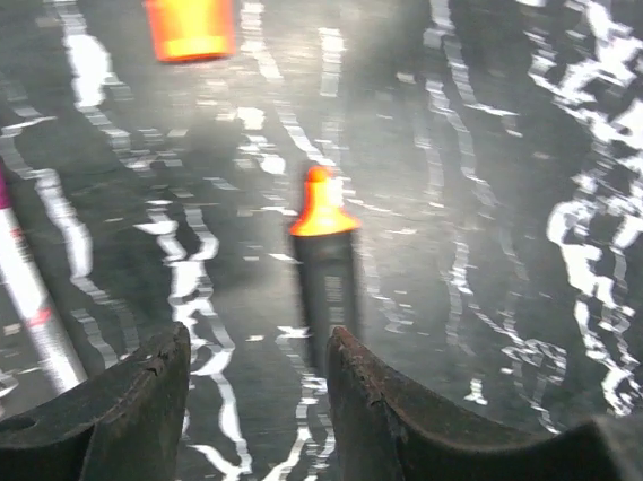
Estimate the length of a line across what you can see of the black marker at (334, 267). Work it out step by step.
Real size ~ 2.6 cm
Endpoints: (298, 273), (356, 264)
Apparent size = sqrt((356 - 298)**2 + (273 - 264)**2) = 59 px
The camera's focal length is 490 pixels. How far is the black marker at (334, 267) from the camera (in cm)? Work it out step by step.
Distance from the camera = focal length * real size / apparent size = 490 * 2.6 / 59 = 21.6 cm
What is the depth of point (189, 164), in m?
0.210
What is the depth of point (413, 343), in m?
0.248
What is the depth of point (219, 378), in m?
0.240
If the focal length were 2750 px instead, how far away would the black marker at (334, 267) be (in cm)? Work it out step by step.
Distance from the camera = focal length * real size / apparent size = 2750 * 2.6 / 59 = 121.2 cm
